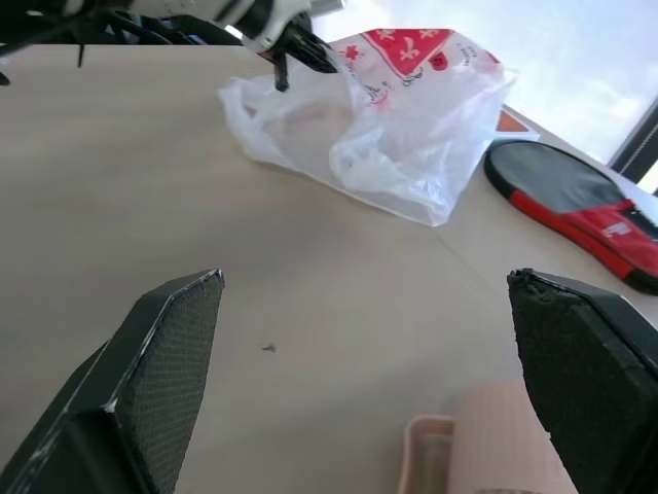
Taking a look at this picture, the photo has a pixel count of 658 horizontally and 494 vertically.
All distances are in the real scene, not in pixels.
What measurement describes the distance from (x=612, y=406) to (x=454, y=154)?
0.427 meters

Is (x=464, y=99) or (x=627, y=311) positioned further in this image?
(x=464, y=99)

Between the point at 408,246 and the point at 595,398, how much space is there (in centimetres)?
32.5

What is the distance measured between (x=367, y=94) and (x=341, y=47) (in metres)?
0.081

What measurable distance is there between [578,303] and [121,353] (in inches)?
3.09

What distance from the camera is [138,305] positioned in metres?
0.073

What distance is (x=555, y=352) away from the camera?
0.077 metres

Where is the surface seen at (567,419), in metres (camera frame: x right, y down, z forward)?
(0.045, 0.032, 0.074)

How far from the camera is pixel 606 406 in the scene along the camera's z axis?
63mm

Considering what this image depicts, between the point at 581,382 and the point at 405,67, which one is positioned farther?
the point at 405,67

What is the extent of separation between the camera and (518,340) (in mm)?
93

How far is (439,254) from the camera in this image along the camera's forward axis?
1.274ft

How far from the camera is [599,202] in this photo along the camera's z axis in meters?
0.490

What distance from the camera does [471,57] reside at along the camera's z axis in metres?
0.479

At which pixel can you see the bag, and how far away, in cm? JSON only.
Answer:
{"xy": [392, 133], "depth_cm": 45.0}

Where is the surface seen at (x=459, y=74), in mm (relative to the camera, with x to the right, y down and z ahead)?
(161, -203, 475)

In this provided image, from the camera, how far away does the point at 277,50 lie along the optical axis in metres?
0.373

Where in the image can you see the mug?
(503,437)
